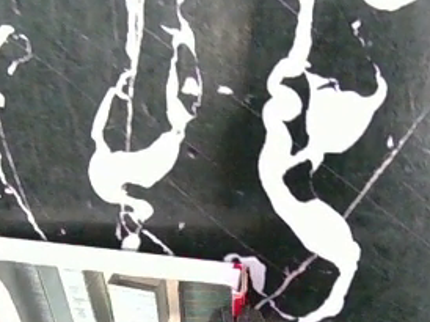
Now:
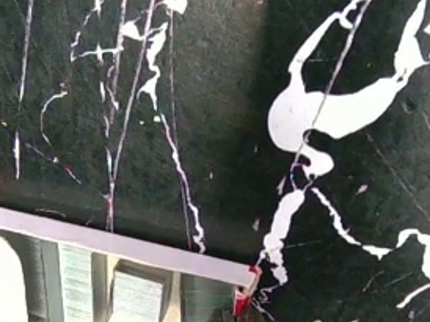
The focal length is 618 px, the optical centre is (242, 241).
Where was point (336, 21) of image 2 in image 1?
[115, 95]
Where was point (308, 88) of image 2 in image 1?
[112, 150]
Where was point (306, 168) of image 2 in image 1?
[133, 215]
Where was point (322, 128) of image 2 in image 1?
[133, 180]
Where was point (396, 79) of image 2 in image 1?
[175, 132]
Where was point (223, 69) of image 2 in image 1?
[45, 145]
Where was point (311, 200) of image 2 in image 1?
[145, 241]
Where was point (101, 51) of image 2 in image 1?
out of view
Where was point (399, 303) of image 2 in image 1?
hidden
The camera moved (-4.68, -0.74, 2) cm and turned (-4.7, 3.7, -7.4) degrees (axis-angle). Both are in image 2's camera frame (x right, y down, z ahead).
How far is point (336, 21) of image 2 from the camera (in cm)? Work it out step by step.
Match in image 1: (115, 95)
Lens distortion: small
Without the rotation = (115, 95) rotated by (4.7, -3.7, 7.4) degrees = (93, 19)
Disparity in x = 93 − 336 = -243 px
Pixels from centre = 93 − 242 = -149 px
Depth = (focal length × move right − pixels from centre × move ahead) ÷ disparity = (618 × (-4.68) − (-149) × 2) ÷ (-243) = (-2892.24 − (-298)) ÷ (-243) = -2594.24 ÷ (-243) = 10.7 cm
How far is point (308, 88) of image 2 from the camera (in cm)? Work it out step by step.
Match in image 1: (112, 150)
Lens distortion: small
Without the rotation = (112, 150) rotated by (4.7, -3.7, 7.4) degrees = (84, 76)
Disparity in x = 84 − 308 = -224 px
Pixels from centre = 84 − 242 = -158 px
Depth = (focal length × move right − pixels from centre × move ahead) ÷ disparity = (618 × (-4.68) − (-158) × 2) ÷ (-224) = (-2892.24 − (-316)) ÷ (-224) = -2576.24 ÷ (-224) = 11.5 cm
